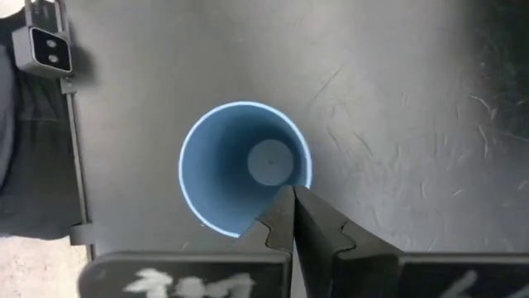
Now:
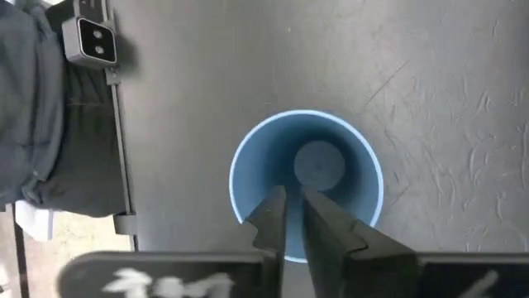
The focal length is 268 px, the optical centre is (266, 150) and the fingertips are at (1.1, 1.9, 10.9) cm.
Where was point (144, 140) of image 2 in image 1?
[100, 148]
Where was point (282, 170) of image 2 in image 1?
[235, 166]
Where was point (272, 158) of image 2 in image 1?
[222, 152]
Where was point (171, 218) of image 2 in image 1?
[130, 224]
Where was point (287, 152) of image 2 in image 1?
[239, 149]
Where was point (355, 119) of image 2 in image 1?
[300, 118]
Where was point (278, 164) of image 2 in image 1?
[232, 160]
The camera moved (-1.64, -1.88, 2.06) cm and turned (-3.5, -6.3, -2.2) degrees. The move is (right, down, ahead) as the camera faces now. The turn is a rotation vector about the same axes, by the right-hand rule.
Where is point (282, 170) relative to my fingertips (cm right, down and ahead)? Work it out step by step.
Same point in image 1: (235, 166)
Lens distortion: small
Corrected for the turn = (235, 166) rotated by (3.5, 6.3, 2.2) degrees = (264, 149)
Shift in y = 149 - 170 = -21 px
Pixels from centre = 149 - 150 = -1 px
Depth = (focal length * move down - pixels from centre * move ahead) / shift = (268 * (-1.88) - (-1) * 2.06) / (-21) = (-503.84 - (-2.06)) / (-21) = -501.78 / (-21) = 23.9 cm
Right of the camera = (x - centre x) * depth / focal length = (282 - 266) * 23.9 / 268 = 1.4 cm
Down from the camera = (y - centre y) * depth / focal length = (170 - 150) * 23.9 / 268 = 1.8 cm
From the fingertips = (right, down, depth) - fingertips = (1.4, 1.8, 23.9) - (1.1, 1.9, 10.9) = (0.3, -0.1, 13.0) cm
Would the fingertips close on that exact spot? no
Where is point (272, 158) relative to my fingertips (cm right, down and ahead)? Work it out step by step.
Same point in image 1: (222, 152)
Lens distortion: small
Corrected for the turn = (222, 152) rotated by (3.5, 6.3, 2.2) degrees = (252, 135)
Shift in y = 135 - 158 = -23 px
Pixels from centre = 135 - 150 = -15 px
Depth = (focal length * move down - pixels from centre * move ahead) / shift = (268 * (-1.88) - (-15) * 2.06) / (-23) = (-503.84 - (-30.9)) / (-23) = -472.94 / (-23) = 20.6 cm
Right of the camera = (x - centre x) * depth / focal length = (272 - 266) * 20.6 / 268 = 0.5 cm
Down from the camera = (y - centre y) * depth / focal length = (158 - 150) * 20.6 / 268 = 0.6 cm
From the fingertips = (right, down, depth) - fingertips = (0.5, 0.6, 20.6) - (1.1, 1.9, 10.9) = (-0.6, -1.3, 9.7) cm
Would the fingertips close on that exact spot? no
